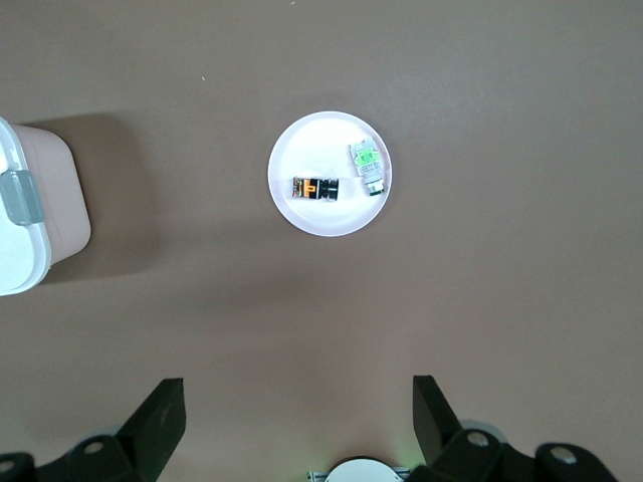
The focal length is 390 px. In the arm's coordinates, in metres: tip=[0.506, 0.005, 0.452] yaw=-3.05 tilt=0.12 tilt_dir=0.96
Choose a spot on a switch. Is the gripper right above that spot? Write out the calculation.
Switch: pixel (315, 189)
Where the gripper would land: (335, 221)
Error right in the image ≈ -0.027 m
Error up in the image ≈ 0.053 m
Image right, in the arm's axes = (cos(yaw), sin(yaw)) = (cos(-3.05), sin(-3.05)) = (-0.996, -0.091)
Image up, in the arm's axes = (-sin(yaw), cos(yaw)) = (0.091, -0.996)
Move = error right × image right + error up × image up = -0.027 × (-0.996, -0.091) + 0.053 × (0.091, -0.996) = (0.032, -0.050) m
Goal = tip + move = (0.506, 0.005) + (0.032, -0.050) = (0.538, -0.045) m
Length of the move = √(0.032² + (-0.050)²) = 0.059 m
Lined up (within 0.02 m)? 0.059 ≥ 0.02, so no
